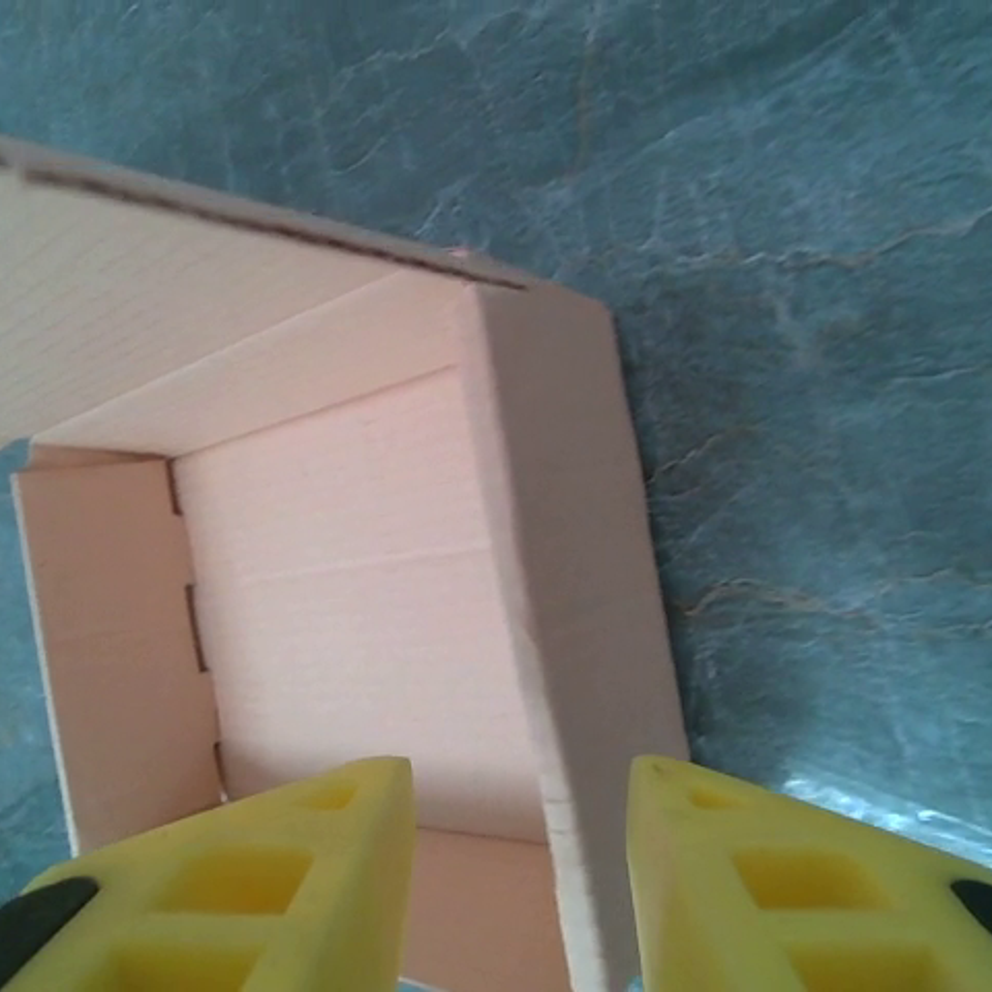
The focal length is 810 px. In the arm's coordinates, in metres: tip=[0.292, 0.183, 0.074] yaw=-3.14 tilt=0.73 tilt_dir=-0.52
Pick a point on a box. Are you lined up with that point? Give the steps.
Box: pixel (329, 494)
Spot straight below the gripper: (728, 662)
Error right in the picture: about -0.099 m
Error up in the picture: about 0.022 m
Picture right, in the arm's axes = (cos(yaw), sin(yaw)) = (cos(-3.14), sin(-3.14)) = (-1.000, -0.002)
Picture up, in the arm's axes = (-sin(yaw), cos(yaw)) = (0.002, -1.000)
Move = error right * picture right + error up * picture up = -0.099 * (-1.000, -0.002) + 0.022 * (0.002, -1.000) = (0.099, -0.022) m
New position = tip + move = (0.292, 0.183) + (0.099, -0.022) = (0.391, 0.161) m
Length of the move = sqrt(0.099^2 + (-0.022)^2) = 0.101 m
Lined up (within 0.02 m)? 0.101 >= 0.02, so no
